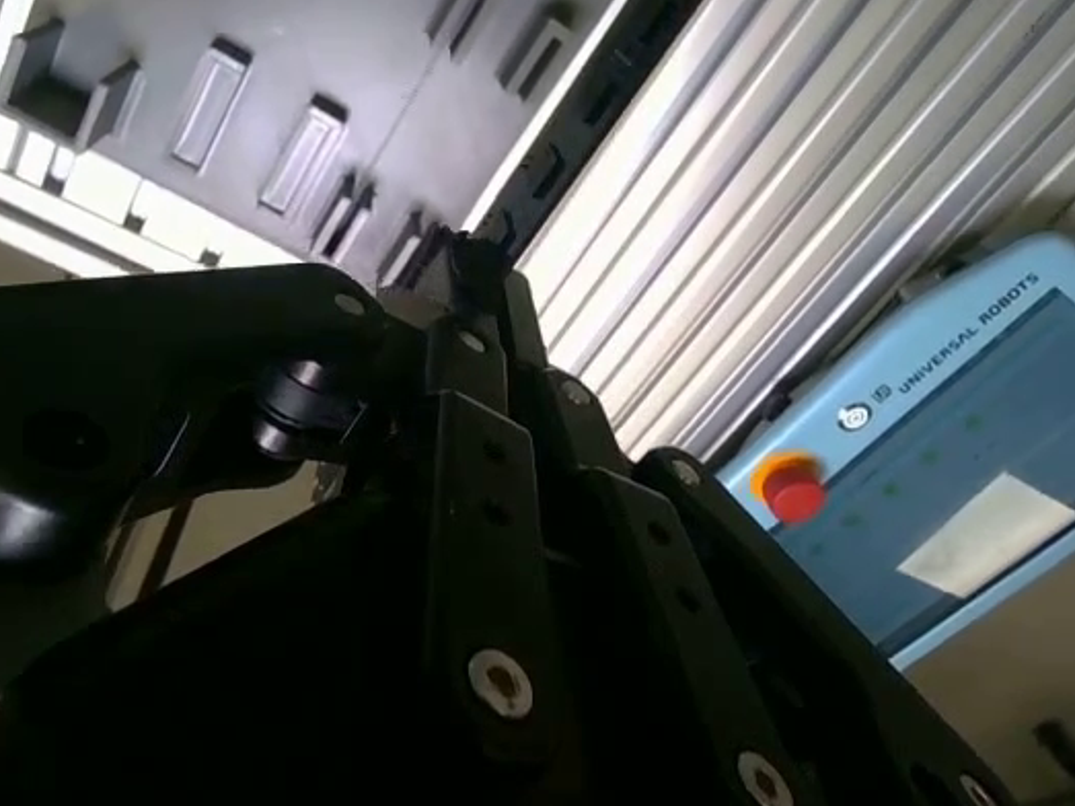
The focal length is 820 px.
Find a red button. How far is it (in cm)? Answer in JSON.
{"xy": [790, 492], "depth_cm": 41.0}
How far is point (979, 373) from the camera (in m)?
0.405
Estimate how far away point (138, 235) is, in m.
0.399
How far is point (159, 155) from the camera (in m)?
0.367
